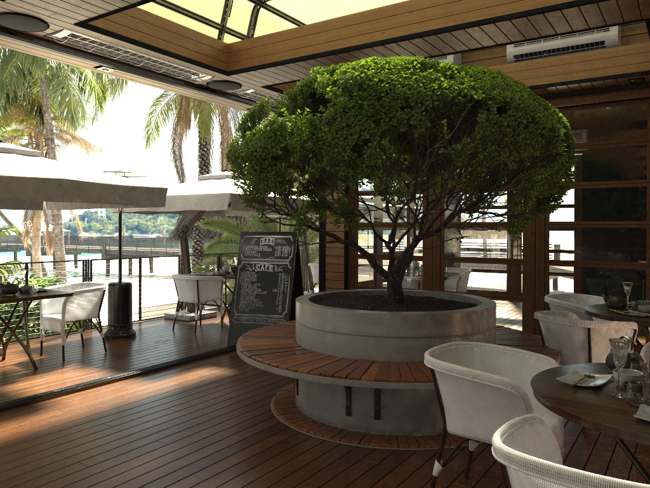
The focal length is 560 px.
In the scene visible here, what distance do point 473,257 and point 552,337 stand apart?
296 centimetres

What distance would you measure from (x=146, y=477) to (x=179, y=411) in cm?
118

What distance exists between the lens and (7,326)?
18.8 feet

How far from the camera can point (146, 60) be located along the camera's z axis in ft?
17.2

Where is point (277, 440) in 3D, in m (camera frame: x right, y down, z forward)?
(-0.32, 1.39, 3.80)

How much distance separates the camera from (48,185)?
500 centimetres

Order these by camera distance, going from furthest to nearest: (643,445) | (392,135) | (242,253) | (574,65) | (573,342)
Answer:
(242,253) > (574,65) > (573,342) > (643,445) > (392,135)

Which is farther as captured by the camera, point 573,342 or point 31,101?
point 31,101

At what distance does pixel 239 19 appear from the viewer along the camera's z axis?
232 inches

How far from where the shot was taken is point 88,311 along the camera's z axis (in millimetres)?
6279

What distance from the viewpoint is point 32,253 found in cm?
2708

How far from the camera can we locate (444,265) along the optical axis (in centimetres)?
737

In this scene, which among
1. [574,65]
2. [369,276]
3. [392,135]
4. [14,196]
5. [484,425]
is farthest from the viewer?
[369,276]

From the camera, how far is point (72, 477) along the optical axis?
322cm

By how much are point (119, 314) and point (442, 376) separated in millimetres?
5505

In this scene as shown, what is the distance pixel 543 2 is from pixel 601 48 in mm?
2513

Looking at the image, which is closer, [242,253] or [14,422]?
[14,422]

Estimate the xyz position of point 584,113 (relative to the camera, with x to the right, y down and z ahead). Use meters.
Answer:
(2.97, -1.37, 6.44)

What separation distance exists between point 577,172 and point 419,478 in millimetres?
4552

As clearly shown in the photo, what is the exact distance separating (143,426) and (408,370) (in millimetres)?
1960

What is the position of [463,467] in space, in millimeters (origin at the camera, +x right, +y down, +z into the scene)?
(829, 1401, 3363)

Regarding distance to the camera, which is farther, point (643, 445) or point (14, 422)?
point (14, 422)

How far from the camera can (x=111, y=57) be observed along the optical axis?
16.8ft
